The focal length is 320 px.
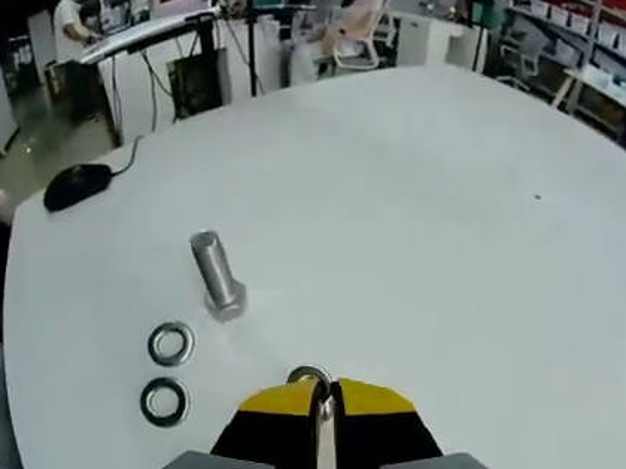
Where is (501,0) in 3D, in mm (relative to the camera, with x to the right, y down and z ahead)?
(3045, -3842, 3328)

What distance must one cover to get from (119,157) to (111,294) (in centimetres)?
27.4

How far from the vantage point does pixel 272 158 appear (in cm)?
37.6

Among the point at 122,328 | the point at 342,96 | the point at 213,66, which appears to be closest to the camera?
the point at 122,328

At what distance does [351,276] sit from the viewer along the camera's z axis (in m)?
0.244

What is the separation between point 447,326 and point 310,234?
0.462 ft

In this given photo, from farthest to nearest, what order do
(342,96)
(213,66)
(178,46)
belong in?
(178,46), (213,66), (342,96)

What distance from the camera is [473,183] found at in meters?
0.340

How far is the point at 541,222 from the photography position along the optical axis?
29.1cm

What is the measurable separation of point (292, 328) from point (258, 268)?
0.205 feet

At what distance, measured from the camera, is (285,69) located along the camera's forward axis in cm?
202.7

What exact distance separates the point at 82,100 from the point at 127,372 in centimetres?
351.3

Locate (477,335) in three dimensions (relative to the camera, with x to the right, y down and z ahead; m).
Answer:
(0.121, 0.075, 0.200)

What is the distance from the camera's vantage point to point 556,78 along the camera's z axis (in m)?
3.146

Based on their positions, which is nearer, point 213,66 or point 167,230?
point 167,230

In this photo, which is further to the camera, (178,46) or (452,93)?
(178,46)

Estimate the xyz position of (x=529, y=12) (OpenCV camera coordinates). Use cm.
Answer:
(339.8, -353.9, 309.4)

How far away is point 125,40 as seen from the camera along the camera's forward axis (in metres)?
0.363

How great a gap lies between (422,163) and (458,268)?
17.3cm

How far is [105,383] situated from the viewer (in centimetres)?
17.0

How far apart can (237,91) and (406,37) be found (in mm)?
2124

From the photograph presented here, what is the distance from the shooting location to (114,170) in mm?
378

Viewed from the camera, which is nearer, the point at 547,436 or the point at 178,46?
the point at 547,436
